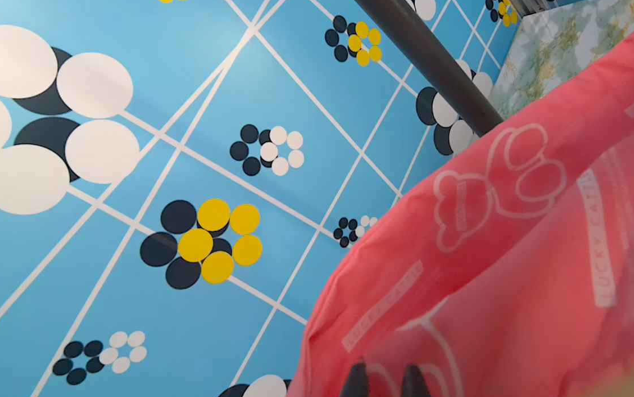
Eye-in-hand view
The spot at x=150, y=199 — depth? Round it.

approx. 0.42 metres

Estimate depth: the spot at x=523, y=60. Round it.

approx. 0.55 metres

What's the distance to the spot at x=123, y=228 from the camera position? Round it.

approx. 0.42 metres

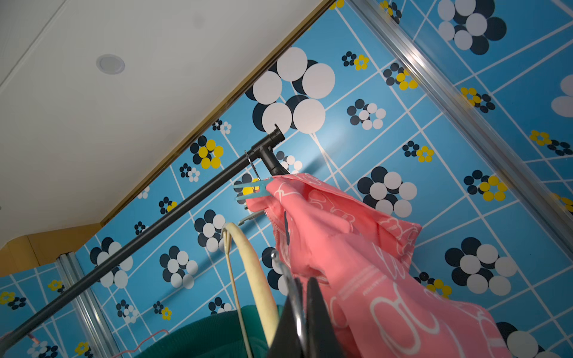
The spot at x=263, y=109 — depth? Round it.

approx. 0.59 metres

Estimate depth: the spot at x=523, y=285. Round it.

approx. 0.45 metres

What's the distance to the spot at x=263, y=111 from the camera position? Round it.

approx. 0.59 metres

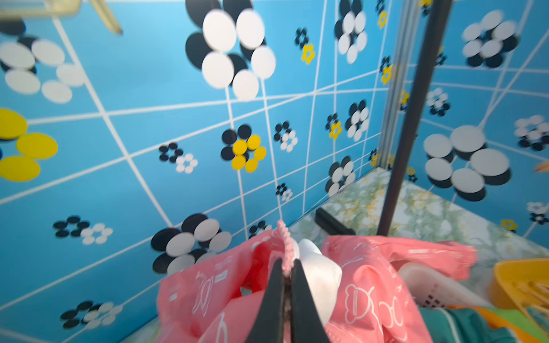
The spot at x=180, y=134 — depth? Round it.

approx. 0.36 metres

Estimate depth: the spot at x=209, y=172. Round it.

approx. 0.42 metres

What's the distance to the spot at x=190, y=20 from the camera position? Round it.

approx. 0.30 metres

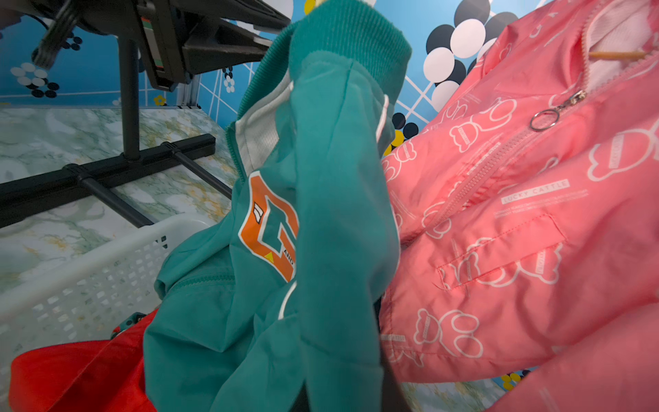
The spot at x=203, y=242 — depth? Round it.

approx. 0.27 metres

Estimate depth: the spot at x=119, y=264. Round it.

approx. 0.27 metres

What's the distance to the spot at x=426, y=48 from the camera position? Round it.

approx. 0.45 metres

